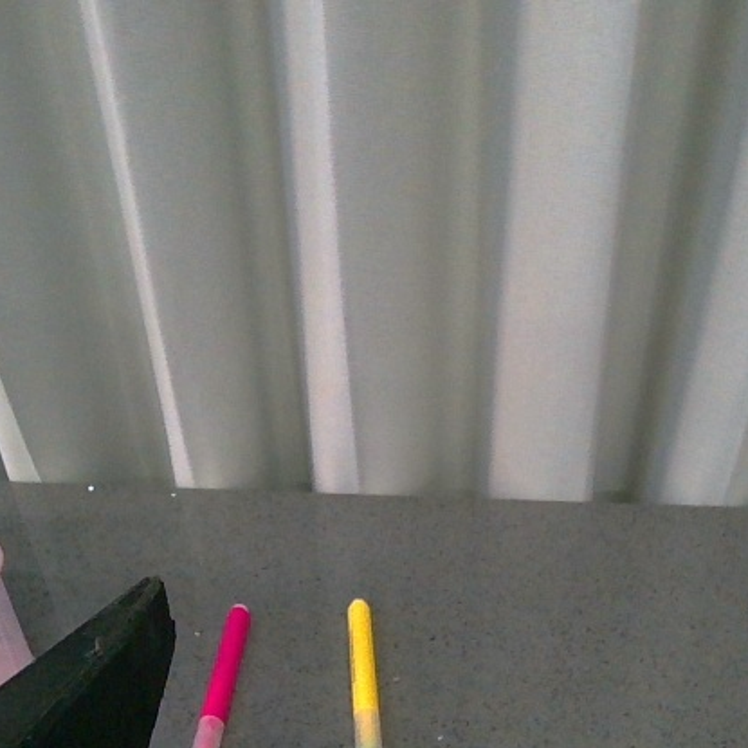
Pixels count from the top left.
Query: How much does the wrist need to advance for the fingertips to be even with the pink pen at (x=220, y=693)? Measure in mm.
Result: 229 millimeters
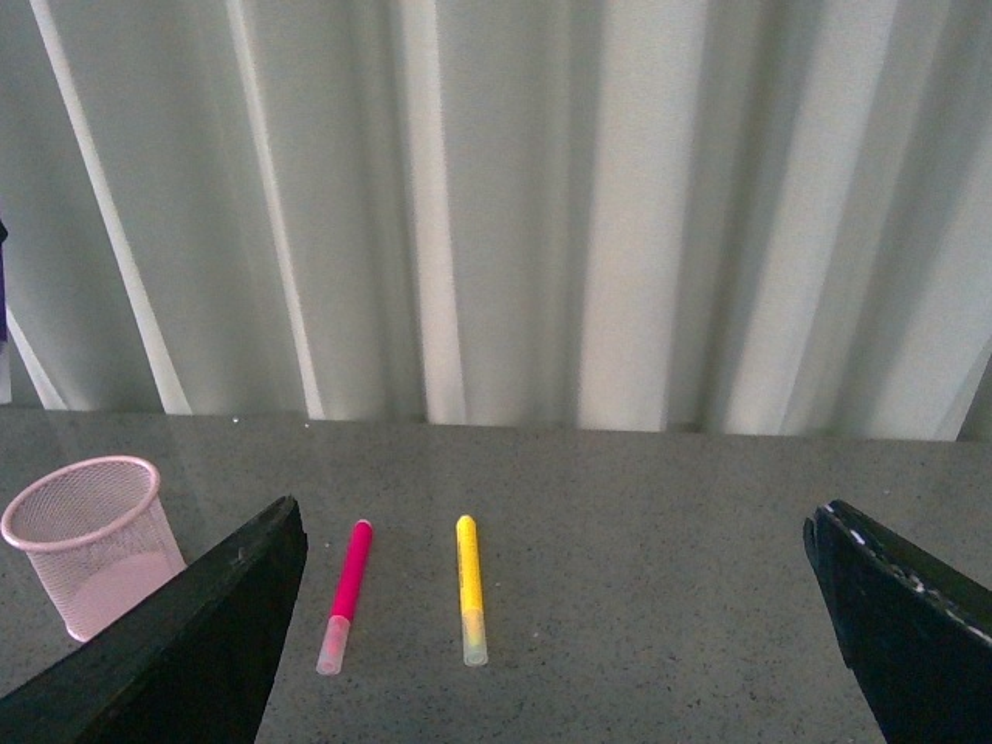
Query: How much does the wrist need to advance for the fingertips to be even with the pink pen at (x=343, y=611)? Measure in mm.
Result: 216 millimeters
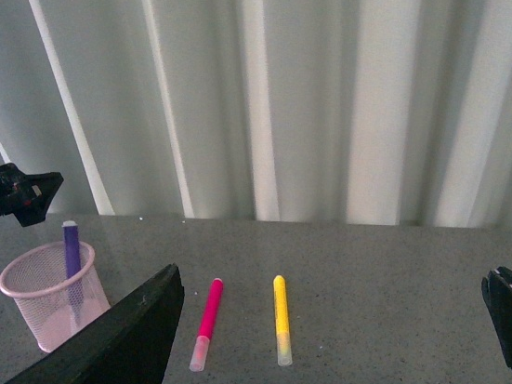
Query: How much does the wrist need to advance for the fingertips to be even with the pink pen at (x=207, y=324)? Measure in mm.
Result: 227 millimeters
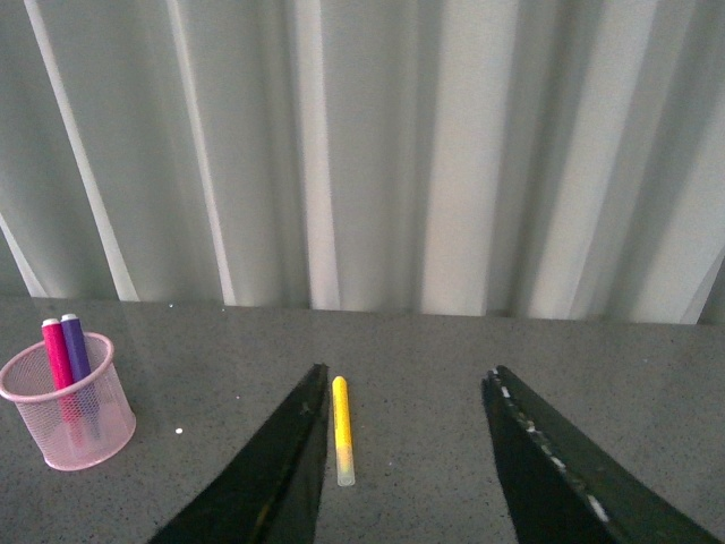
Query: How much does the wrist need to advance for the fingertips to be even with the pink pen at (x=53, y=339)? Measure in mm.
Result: 246 millimeters
